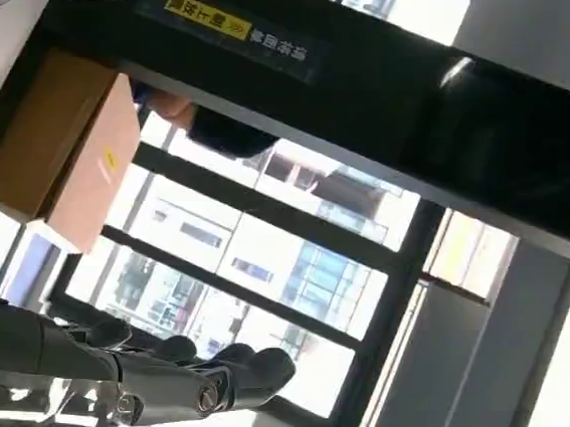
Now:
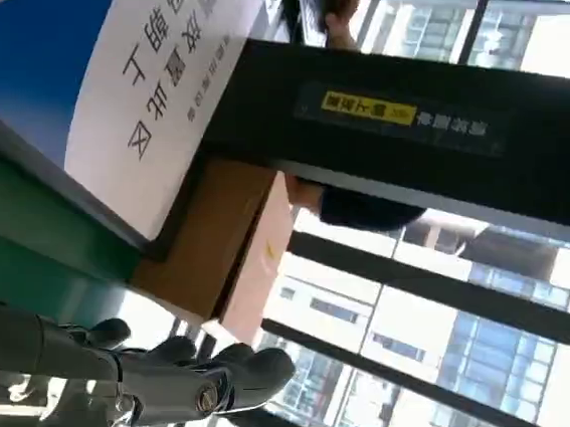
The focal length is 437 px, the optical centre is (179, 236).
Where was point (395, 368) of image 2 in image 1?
[248, 288]
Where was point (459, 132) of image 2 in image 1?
[284, 54]
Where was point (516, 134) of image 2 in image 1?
[328, 63]
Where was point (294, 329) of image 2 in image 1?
[159, 248]
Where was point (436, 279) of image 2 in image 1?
[290, 212]
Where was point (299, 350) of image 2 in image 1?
[166, 269]
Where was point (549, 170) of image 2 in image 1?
[347, 100]
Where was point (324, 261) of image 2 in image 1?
[196, 188]
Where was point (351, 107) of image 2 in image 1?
[192, 12]
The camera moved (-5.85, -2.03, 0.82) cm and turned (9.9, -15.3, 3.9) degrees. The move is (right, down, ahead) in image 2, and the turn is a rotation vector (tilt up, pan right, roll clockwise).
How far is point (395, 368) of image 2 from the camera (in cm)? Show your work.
Same point in image 1: (248, 288)
Lens distortion: small
Corrected for the turn = (248, 288) rotated by (-9.9, 15.3, -3.9) degrees = (388, 366)
Shift in x = 388 - 395 = -7 px, too small to triangulate
Depth ≈ 255.5 cm
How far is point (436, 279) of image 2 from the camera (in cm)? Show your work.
Same point in image 1: (290, 212)
Lens distortion: small
Corrected for the turn = (290, 212) rotated by (-9.9, 15.3, -3.9) degrees = (428, 277)
Shift in x = 428 - 436 = -8 px, too small to triangulate
Depth ≈ 262.4 cm
